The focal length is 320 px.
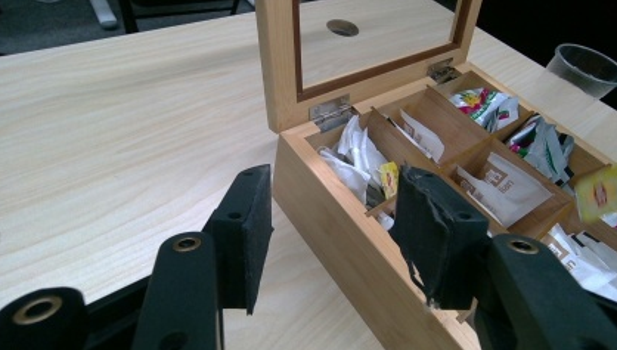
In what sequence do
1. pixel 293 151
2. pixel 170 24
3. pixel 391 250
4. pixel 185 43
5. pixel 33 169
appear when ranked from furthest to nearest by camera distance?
pixel 170 24 > pixel 185 43 > pixel 33 169 > pixel 293 151 > pixel 391 250

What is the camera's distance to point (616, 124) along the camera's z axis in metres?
0.430

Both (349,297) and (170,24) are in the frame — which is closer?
(349,297)

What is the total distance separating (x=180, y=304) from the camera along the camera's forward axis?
0.182ft

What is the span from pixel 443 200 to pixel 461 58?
11.75 inches

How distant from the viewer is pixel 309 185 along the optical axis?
0.211 m

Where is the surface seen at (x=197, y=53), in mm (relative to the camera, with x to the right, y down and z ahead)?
(-132, -144, 379)

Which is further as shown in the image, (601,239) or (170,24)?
(170,24)

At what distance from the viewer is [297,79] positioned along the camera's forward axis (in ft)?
0.681

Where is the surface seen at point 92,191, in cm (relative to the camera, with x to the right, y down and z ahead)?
(-16.9, 1.3, 24.8)

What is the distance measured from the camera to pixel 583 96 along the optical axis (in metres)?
0.320

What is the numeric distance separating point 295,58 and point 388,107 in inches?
3.75

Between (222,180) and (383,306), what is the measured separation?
0.532 ft

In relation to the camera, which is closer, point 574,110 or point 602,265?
point 602,265

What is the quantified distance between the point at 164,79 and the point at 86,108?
0.264 feet

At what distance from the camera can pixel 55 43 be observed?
129.1cm

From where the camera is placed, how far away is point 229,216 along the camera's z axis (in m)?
0.078

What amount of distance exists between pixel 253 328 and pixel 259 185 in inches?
6.04

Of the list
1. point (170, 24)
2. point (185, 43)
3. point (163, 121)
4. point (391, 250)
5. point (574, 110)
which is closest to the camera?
point (391, 250)

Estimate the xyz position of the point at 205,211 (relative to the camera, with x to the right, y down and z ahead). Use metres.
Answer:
(-0.081, 0.029, 0.253)

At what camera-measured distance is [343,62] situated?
0.416m

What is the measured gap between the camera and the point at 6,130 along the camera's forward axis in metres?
0.269

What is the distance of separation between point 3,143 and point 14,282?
0.420 ft
